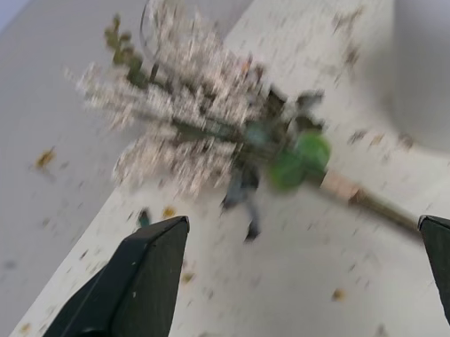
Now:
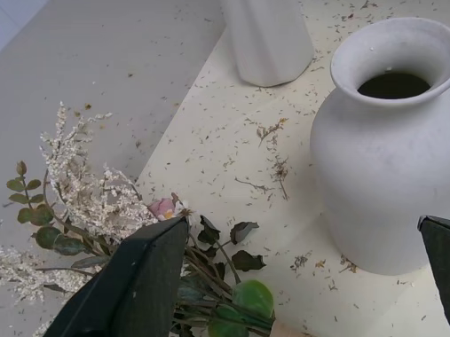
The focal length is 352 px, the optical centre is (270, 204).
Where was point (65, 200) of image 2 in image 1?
[160, 31]
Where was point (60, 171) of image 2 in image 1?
[159, 4]
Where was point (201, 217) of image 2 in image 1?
[271, 86]
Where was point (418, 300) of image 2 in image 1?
out of view
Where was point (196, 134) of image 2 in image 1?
[274, 17]
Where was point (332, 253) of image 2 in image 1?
[390, 132]
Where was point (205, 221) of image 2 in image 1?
[274, 91]
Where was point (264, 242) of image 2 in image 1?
[327, 115]
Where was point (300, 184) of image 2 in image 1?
[370, 69]
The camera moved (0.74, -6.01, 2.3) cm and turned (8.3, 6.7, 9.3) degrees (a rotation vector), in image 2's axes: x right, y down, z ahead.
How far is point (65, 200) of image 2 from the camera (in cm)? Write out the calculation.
Same point in image 1: (160, 31)
Lens distortion: small
Without the rotation = (160, 31) rotated by (-8.3, -6.7, -9.3) degrees = (98, 106)
Disparity in y = 106 − 200 = -94 px
Pixels from centre = 106 − 204 = -98 px
Depth = (focal length × move down − pixels from centre × move ahead) / disparity = (352 × (-6.01) − (-98) × 2.3) / (-94) = (-2115.52 − (-225.4)) / (-94) = -1890.12 / (-94) = 20.1 cm
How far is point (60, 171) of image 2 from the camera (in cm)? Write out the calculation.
Same point in image 1: (159, 4)
Lens distortion: small
Without the rotation = (159, 4) rotated by (-8.3, -6.7, -9.3) degrees = (94, 82)
Disparity in y = 82 − 171 = -89 px
Pixels from centre = 82 − 204 = -122 px
Depth = (focal length × move down − pixels from centre × move ahead) / disparity = (352 × (-6.01) − (-122) × 2.3) / (-89) = (-2115.52 − (-280.6)) / (-89) = -1834.92 / (-89) = 20.6 cm
